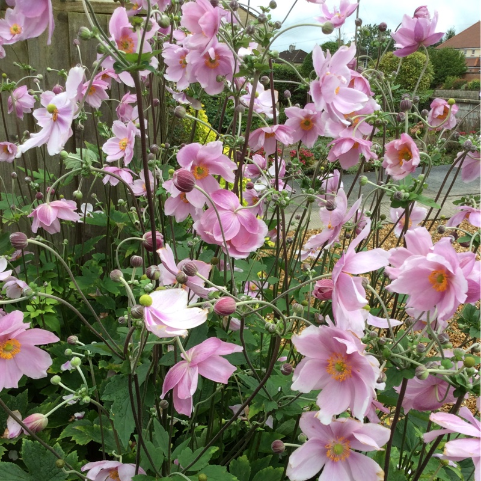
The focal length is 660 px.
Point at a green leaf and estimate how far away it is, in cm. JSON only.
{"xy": [120, 407], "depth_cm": 52.0}
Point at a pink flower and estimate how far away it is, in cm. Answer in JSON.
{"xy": [352, 284], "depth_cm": 43.1}
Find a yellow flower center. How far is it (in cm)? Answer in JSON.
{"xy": [339, 367], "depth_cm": 44.2}
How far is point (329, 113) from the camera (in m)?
0.581
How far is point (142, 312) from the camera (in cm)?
40.9
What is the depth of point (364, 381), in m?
0.429
